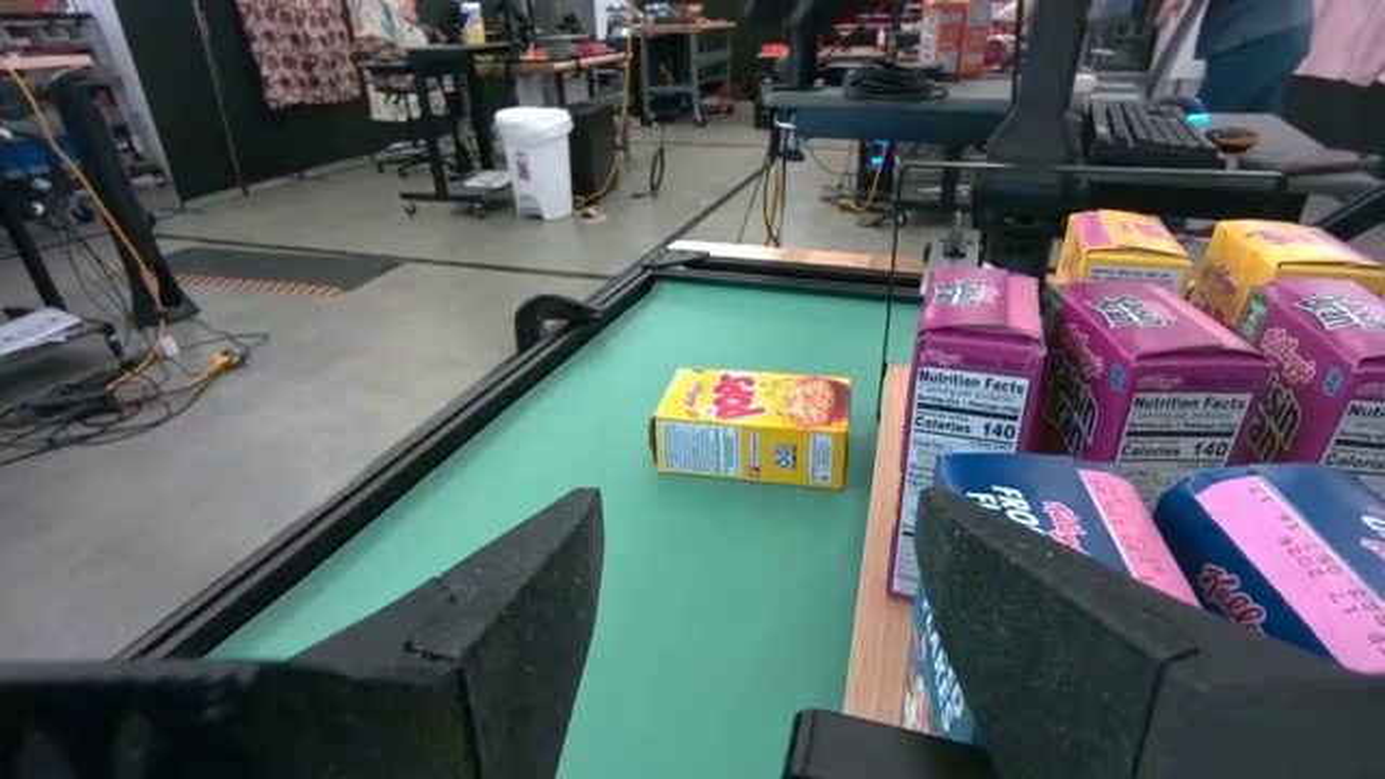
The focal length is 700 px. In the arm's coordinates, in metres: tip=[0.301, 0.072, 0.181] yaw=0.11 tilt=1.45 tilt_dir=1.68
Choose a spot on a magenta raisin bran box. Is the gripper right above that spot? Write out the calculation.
Magenta raisin bran box: pixel (1314, 317)
Where the gripper would land: below the picture
Gap right in the picture ≈ 0.209 m
Gap up in the picture ≈ 0.145 m
Picture right, in the arm's axes = (cos(yaw), sin(yaw)) = (cos(0.11), sin(0.11)) = (0.994, 0.110)
Picture up, in the arm's axes = (-sin(yaw), cos(yaw)) = (-0.110, 0.994)
Move = gap right × picture right + gap up × picture up = 0.209 × (0.994, 0.110) + 0.145 × (-0.110, 0.994) = (0.192, 0.167) m
Target = tip + move = (0.301, 0.072) + (0.192, 0.167) = (0.493, 0.239) m
Length of the move = √(0.192² + 0.167²) = 0.254 m
Lined up (within 0.02 m)? 0.254 ≥ 0.02, so no
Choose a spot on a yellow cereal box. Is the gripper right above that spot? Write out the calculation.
Yellow cereal box: pixel (1262, 252)
Where the gripper would land: below the picture
Gap right in the picture ≈ 0.230 m
Gap up in the picture ≈ 0.203 m
Picture right, in the arm's axes = (cos(yaw), sin(yaw)) = (cos(0.11), sin(0.11)) = (0.994, 0.110)
Picture up, in the arm's axes = (-sin(yaw), cos(yaw)) = (-0.110, 0.994)
Move = gap right × picture right + gap up × picture up = 0.230 × (0.994, 0.110) + 0.203 × (-0.110, 0.994) = (0.206, 0.227) m
Target = tip + move = (0.301, 0.072) + (0.206, 0.227) = (0.507, 0.299) m
Length of the move = √(0.206² + 0.227²) = 0.307 m
Lined up (within 0.02 m)? 0.307 ≥ 0.02, so no
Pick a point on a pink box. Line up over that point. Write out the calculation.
Pink box: pixel (979, 345)
Where the gripper would land: below the picture
Gap right in the picture ≈ 0.082 m
Gap up in the picture ≈ 0.126 m
Picture right, in the arm's axes = (cos(yaw), sin(yaw)) = (cos(0.11), sin(0.11)) = (0.994, 0.110)
Picture up, in the arm's axes = (-sin(yaw), cos(yaw)) = (-0.110, 0.994)
Move = gap right × picture right + gap up × picture up = 0.082 × (0.994, 0.110) + 0.126 × (-0.110, 0.994) = (0.068, 0.134) m
Target = tip + move = (0.301, 0.072) + (0.068, 0.134) = (0.369, 0.206) m
Length of the move = √(0.068² + 0.134²) = 0.150 m
Lined up to begin with (within 0.02 m)? 0.150 ≥ 0.02, so no
